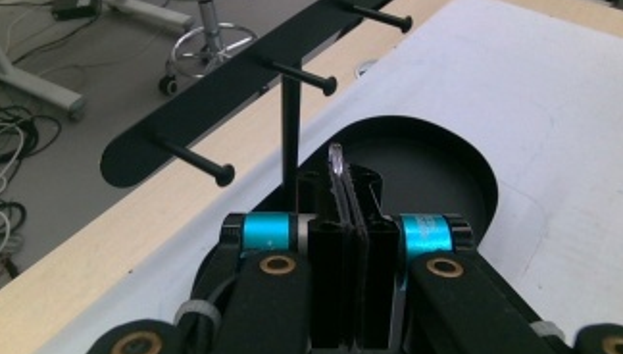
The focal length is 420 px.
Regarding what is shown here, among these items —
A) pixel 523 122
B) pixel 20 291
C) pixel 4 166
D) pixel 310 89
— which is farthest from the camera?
pixel 4 166

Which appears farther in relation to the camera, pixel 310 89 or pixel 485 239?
pixel 310 89

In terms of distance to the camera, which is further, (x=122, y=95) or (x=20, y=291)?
(x=122, y=95)

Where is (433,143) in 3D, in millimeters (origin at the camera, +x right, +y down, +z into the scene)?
(115, -32, 399)

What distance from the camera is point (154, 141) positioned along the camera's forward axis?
0.165 meters

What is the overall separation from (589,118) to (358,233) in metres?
0.471

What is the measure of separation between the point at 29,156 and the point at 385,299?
5.088ft

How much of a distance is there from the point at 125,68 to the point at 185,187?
146.6 centimetres

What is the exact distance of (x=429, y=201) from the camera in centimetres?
36.9

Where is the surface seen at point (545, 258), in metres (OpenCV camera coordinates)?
(0.186, 0.065, 0.337)

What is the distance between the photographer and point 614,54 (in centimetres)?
52.8

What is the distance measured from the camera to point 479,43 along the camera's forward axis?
54.6 cm

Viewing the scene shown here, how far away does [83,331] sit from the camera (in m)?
0.293

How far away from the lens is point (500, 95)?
1.562 ft

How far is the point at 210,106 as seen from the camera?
0.183 m

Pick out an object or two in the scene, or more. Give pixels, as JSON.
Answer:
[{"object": "key", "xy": [335, 156]}]

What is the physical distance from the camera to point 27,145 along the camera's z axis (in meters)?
1.346

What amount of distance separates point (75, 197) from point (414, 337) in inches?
53.04
